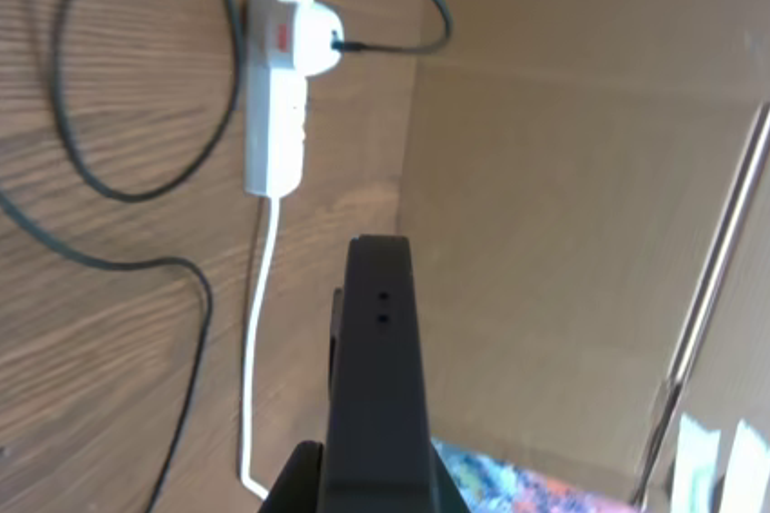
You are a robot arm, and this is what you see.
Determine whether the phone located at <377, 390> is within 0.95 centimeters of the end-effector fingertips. no
